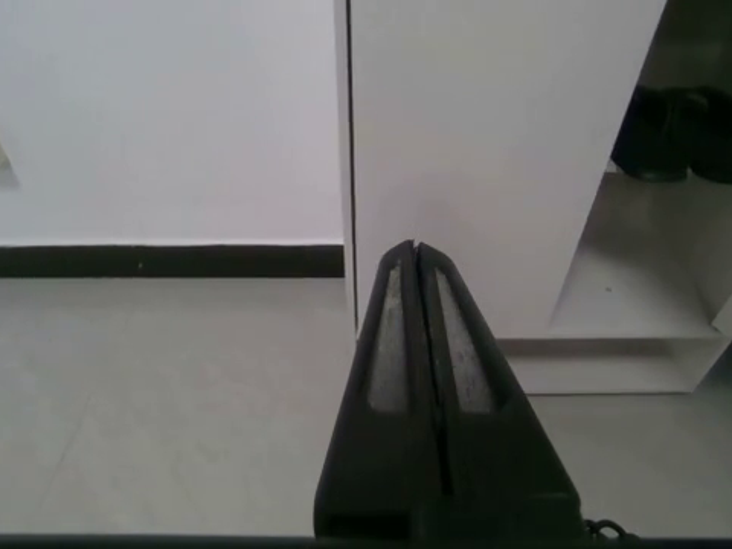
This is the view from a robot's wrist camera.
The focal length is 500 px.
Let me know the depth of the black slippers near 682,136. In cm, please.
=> Close to 64.3 cm.
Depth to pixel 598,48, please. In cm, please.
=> The depth is 45.4 cm.
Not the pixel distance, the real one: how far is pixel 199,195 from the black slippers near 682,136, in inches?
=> 30.2 in or so.
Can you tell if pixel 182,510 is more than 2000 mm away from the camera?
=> no
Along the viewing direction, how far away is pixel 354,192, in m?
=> Somewhere near 0.548 m.
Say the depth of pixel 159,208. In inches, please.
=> Somewhere near 36.6 in.
